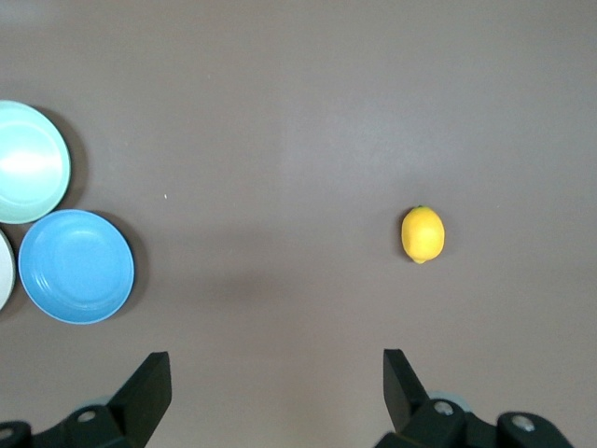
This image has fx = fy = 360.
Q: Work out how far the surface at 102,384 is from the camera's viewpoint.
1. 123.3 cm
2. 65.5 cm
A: 2
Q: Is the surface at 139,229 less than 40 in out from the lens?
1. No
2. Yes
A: 2
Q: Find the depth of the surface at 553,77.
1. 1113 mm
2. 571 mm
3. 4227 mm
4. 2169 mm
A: 2
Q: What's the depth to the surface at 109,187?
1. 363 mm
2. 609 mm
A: 2
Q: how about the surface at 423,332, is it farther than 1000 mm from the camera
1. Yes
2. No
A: 2
